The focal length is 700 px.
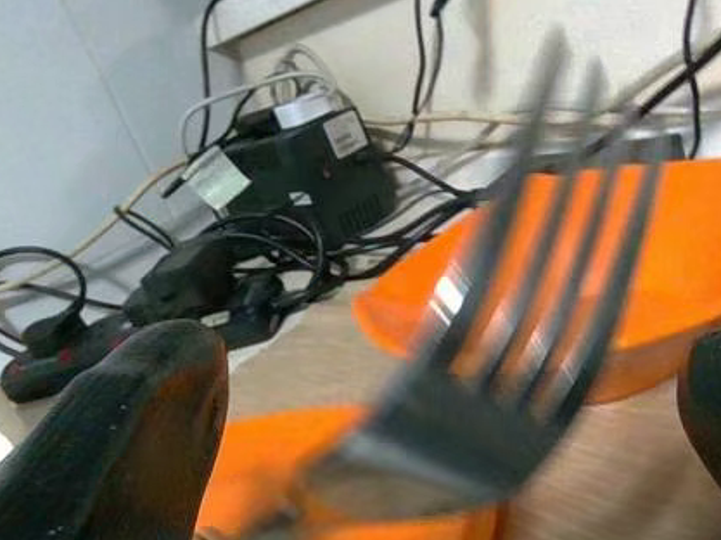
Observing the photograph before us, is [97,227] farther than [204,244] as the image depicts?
Yes

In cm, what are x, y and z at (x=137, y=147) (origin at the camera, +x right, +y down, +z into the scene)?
(-23.2, -12.7, 74.7)

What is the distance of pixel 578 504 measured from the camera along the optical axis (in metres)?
0.232

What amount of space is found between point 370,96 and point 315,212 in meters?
0.135

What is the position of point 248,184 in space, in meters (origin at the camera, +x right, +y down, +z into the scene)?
(-0.101, -0.077, 0.641)

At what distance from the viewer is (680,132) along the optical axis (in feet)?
1.451

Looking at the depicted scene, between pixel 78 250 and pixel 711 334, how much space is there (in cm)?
67.5

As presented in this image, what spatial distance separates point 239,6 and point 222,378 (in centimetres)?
69.7

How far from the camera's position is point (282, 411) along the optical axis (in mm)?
379

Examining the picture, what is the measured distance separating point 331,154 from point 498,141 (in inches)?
5.81

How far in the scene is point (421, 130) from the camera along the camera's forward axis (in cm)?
63.2

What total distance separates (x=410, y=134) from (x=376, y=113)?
6.0 cm

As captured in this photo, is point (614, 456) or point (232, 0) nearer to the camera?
point (614, 456)

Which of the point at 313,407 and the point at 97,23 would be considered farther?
the point at 97,23

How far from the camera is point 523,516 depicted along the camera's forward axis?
0.237 meters

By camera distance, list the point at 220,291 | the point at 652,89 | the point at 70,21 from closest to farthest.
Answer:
the point at 652,89 → the point at 220,291 → the point at 70,21

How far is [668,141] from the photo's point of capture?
1.479 ft

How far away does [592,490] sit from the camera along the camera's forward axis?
0.772ft

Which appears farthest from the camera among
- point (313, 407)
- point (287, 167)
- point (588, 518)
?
point (287, 167)

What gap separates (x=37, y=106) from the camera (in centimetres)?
68.9

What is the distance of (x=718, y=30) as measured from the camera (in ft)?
1.326

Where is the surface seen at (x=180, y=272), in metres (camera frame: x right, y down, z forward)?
(-0.124, 0.003, 0.489)
